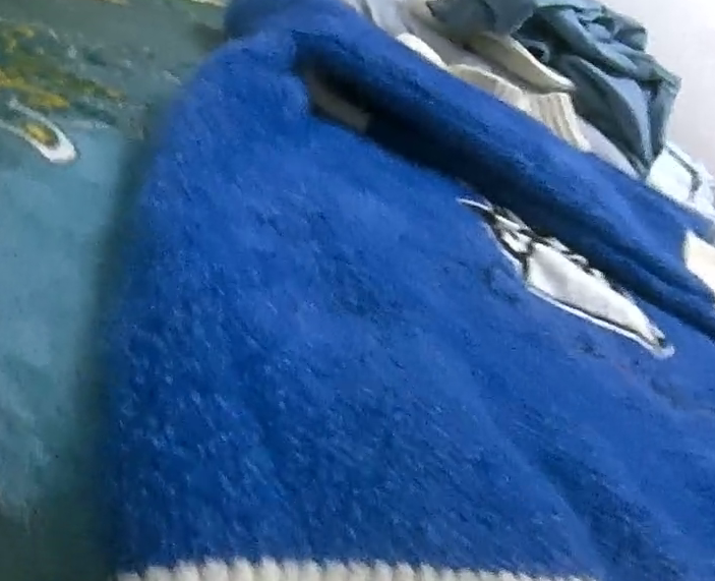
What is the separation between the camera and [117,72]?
0.32 metres

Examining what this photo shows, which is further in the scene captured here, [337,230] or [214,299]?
[337,230]

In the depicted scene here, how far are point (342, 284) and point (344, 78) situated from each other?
181mm

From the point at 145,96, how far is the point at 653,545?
25.9cm

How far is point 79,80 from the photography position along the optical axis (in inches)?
11.37

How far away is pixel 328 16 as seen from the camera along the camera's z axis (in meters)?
0.39

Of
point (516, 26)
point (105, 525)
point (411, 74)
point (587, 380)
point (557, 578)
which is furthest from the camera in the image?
point (516, 26)

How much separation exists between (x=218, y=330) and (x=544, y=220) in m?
0.29

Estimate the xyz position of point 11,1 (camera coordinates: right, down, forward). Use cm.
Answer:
(-17.6, -16.5, 36.1)

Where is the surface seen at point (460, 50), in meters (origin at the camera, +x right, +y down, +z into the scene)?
(0.092, -0.210, 0.635)

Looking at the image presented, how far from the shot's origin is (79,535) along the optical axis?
0.14 metres

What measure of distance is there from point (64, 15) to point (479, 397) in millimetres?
313

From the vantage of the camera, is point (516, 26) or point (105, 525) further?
point (516, 26)

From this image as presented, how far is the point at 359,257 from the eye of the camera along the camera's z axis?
0.24 meters

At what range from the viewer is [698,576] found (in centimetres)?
19.6

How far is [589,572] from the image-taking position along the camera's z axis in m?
0.17

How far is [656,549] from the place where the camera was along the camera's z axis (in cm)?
19.2

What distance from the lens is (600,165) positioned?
0.52 metres

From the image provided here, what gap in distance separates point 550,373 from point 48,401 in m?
0.17

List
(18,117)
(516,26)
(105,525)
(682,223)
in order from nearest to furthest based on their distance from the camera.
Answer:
(105,525)
(18,117)
(682,223)
(516,26)

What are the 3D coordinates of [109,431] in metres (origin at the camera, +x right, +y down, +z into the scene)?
(-0.049, 0.027, 0.143)

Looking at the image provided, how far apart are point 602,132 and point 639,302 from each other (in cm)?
27.5
